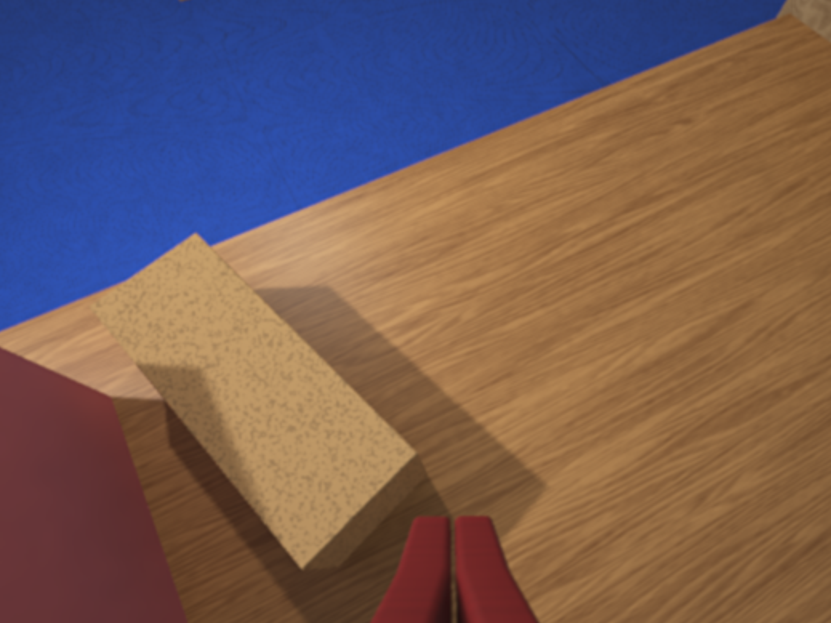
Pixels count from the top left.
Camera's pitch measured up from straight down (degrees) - 30 degrees
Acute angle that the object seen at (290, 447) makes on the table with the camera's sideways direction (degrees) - 46 degrees
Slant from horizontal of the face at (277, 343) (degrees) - 0 degrees
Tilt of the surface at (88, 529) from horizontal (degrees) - 90 degrees
